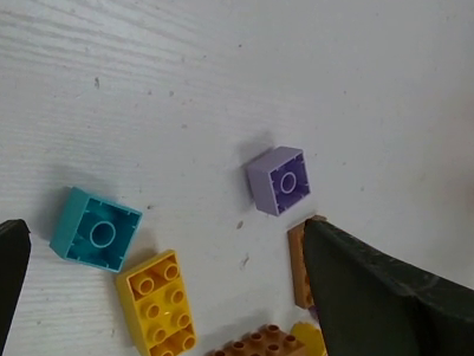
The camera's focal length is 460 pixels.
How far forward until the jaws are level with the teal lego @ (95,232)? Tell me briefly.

1.5 in ahead.

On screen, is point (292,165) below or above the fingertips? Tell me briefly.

Point (292,165) appears above the fingertips in the photo.

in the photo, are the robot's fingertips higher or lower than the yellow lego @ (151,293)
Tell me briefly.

In the photo, the robot's fingertips appear higher than the yellow lego @ (151,293).

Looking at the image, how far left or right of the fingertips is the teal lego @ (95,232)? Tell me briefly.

From here, 1.4 in left.

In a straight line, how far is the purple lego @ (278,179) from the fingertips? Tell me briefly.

About 5.8 in.

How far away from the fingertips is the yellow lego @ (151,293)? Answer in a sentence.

The yellow lego @ (151,293) is 4.1 in away.

